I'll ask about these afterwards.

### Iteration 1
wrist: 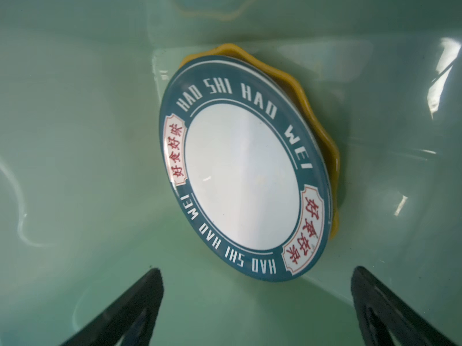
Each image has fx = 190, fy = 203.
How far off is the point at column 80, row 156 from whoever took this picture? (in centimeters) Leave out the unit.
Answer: 22.0
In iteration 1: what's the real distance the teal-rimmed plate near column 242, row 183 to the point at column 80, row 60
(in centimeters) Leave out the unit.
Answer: 18.3

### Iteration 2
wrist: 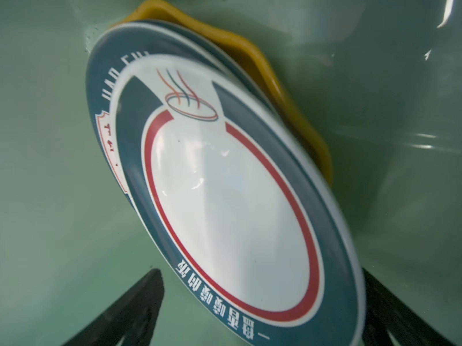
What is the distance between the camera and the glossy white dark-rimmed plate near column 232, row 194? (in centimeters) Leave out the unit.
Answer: 9.7
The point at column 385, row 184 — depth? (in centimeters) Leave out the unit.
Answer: 8.5

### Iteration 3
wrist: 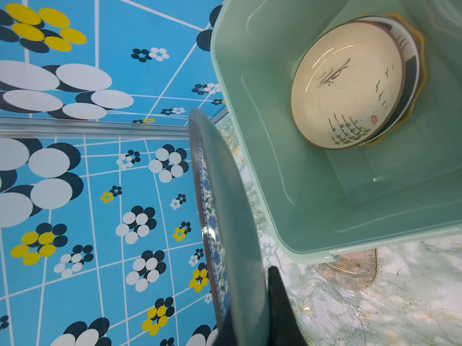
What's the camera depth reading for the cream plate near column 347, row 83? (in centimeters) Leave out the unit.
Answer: 29.2
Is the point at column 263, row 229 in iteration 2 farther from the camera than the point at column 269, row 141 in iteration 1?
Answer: No
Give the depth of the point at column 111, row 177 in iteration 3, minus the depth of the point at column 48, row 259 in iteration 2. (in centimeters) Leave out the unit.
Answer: 46.4
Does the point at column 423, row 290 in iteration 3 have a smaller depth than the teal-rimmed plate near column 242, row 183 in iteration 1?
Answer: No
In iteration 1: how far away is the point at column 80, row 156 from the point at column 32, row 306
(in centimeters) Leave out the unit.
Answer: 13.4
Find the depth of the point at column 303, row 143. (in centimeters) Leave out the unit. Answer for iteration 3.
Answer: 34.8
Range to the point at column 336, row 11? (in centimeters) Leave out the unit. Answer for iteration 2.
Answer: 6.8
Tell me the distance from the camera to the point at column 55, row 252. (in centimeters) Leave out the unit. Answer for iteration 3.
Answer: 57.6
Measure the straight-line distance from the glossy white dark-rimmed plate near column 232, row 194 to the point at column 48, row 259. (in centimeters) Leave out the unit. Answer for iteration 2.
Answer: 21.2
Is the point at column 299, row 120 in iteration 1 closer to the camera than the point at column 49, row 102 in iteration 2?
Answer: Yes
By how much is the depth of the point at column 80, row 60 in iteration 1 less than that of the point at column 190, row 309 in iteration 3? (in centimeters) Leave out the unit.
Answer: 52.8
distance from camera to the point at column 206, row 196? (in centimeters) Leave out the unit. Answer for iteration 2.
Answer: 11.6
